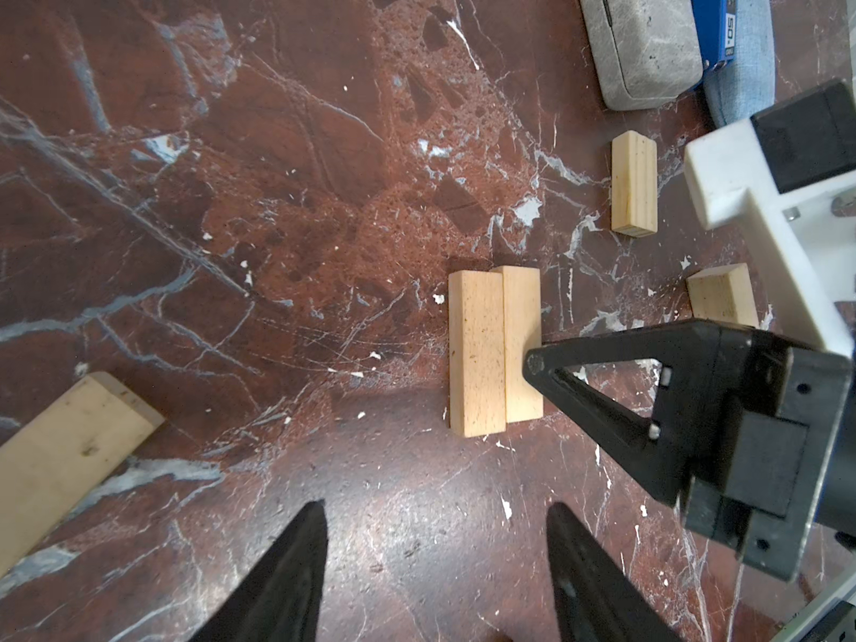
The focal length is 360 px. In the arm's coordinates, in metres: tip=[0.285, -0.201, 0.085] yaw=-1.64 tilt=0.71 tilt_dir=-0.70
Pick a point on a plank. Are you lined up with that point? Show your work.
Plank: pixel (719, 286)
Spot straight below the gripper: (359, 455)
Gap right in the picture ~ 0.257 m
Gap up in the picture ~ 0.088 m
Picture right, in the arm's axes = (cos(yaw), sin(yaw)) = (cos(-1.64), sin(-1.64)) = (-0.069, -0.998)
Picture up, in the arm's axes = (-sin(yaw), cos(yaw)) = (0.998, -0.069)
Move = gap right * picture right + gap up * picture up = 0.257 * (-0.069, -0.998) + 0.088 * (0.998, -0.069) = (0.070, -0.263) m
Goal = tip + move = (0.285, -0.201) + (0.070, -0.263) = (0.355, -0.464) m
Length of the move = sqrt(0.070**2 + (-0.263)**2) = 0.272 m
Lined up (within 0.02 m)? 0.272 >= 0.02, so no
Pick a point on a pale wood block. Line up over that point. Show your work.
Pale wood block: pixel (523, 317)
Spot straight below the gripper: (359, 455)
Gap right in the picture ~ 0.081 m
Gap up in the picture ~ 0.060 m
Picture right, in the arm's axes = (cos(yaw), sin(yaw)) = (cos(-1.64), sin(-1.64)) = (-0.069, -0.998)
Picture up, in the arm's axes = (-sin(yaw), cos(yaw)) = (0.998, -0.069)
Move = gap right * picture right + gap up * picture up = 0.081 * (-0.069, -0.998) + 0.060 * (0.998, -0.069) = (0.054, -0.085) m
Goal = tip + move = (0.285, -0.201) + (0.054, -0.085) = (0.339, -0.286) m
Length of the move = sqrt(0.054**2 + (-0.085)**2) = 0.101 m
Lined up already (within 0.02 m)? 0.101 >= 0.02, so no
